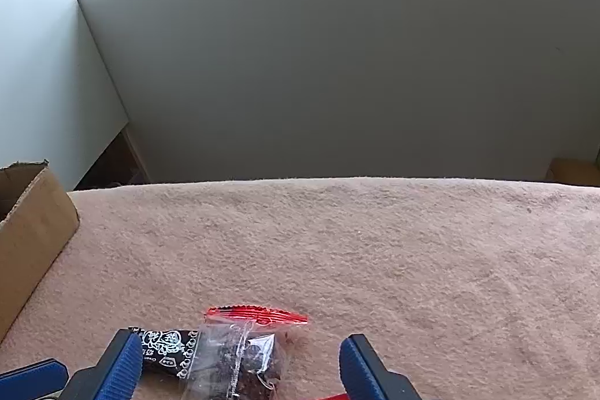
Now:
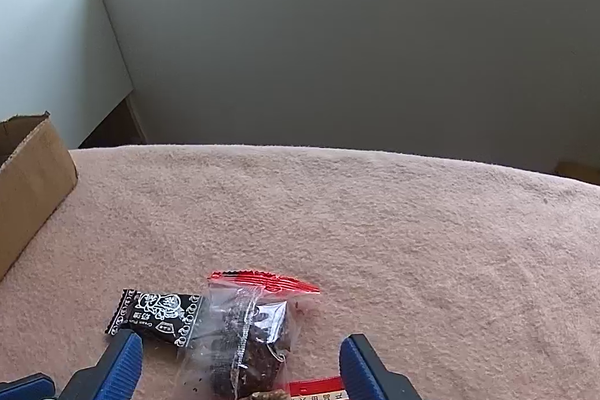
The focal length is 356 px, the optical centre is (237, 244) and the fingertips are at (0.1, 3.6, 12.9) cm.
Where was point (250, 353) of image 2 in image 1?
[243, 383]
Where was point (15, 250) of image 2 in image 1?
[25, 292]
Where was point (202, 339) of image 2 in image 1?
[201, 371]
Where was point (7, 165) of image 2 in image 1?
[12, 215]
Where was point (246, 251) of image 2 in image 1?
[239, 286]
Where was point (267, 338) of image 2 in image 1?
[257, 369]
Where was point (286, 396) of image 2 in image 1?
out of view
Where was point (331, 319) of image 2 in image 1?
[320, 346]
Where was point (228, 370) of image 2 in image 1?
[223, 399]
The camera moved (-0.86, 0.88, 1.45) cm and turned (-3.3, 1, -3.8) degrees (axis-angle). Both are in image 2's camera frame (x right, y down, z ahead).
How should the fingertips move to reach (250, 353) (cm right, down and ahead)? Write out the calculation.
Same point in image 1: (243, 383)
Lens distortion: small
Corrected for the turn = (243, 383) rotated by (3.3, -1, 3.8) degrees = (228, 360)
Parallax in x = 228 - 250 = -22 px
Pixels from centre = 228 - 237 = -9 px
Depth = (focal length · move right - pixels from centre · move ahead) / parallax = (356 · (-0.86) - (-9) · 1.45) / (-22) = (-306.16 - (-13.05)) / (-22) = -293.11 / (-22) = 13.3 cm
Right of the camera = (x - centre x) · depth / focal length = (250 - 237) · 13.3 / 356 = 0.5 cm
Down from the camera = (y - centre y) · depth / focal length = (353 - 244) · 13.3 / 356 = 4.1 cm
From the fingertips = (right, down, depth) - fingertips = (0.5, 4.1, 13.3) - (0.1, 3.6, 12.9) = (0.4, 0.5, 0.4) cm
Between the fingers? yes
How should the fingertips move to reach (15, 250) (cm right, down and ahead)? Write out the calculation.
Same point in image 1: (25, 292)
Lens distortion: too large to triangulate
Estimated depth ≈ 22.1 cm
Right of the camera ≈ -16.0 cm
Down from the camera ≈ 0.4 cm
From the fingertips = (right, down, depth) - fingertips = (-16.0, 0.4, 22.1) - (0.1, 3.6, 12.9) = (-16.1, -3.2, 9.2) cm
Between the fingers? no
